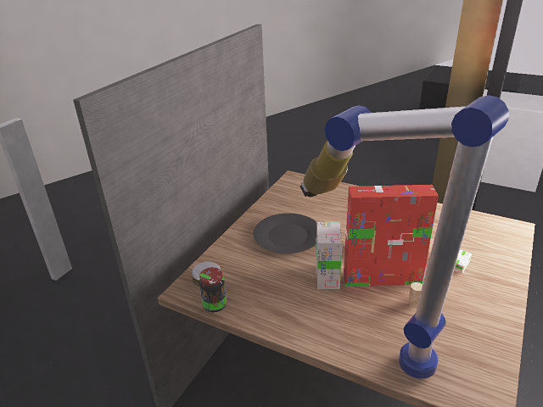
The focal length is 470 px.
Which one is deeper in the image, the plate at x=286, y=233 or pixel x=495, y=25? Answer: Given pixel x=495, y=25 and the plate at x=286, y=233, the farther one from the lens is pixel x=495, y=25.
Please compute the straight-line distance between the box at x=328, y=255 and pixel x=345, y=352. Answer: The distance from the box at x=328, y=255 to pixel x=345, y=352 is 26 cm.
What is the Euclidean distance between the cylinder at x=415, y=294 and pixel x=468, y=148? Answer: In the real scene, the cylinder at x=415, y=294 and pixel x=468, y=148 are separated by 58 cm, point to point.
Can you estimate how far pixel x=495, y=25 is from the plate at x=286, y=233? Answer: The 3D distance between the plate at x=286, y=233 and pixel x=495, y=25 comes to 144 cm.
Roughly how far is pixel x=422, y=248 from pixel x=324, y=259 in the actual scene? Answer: The 3D distance between pixel x=422, y=248 and pixel x=324, y=259 comes to 27 cm.
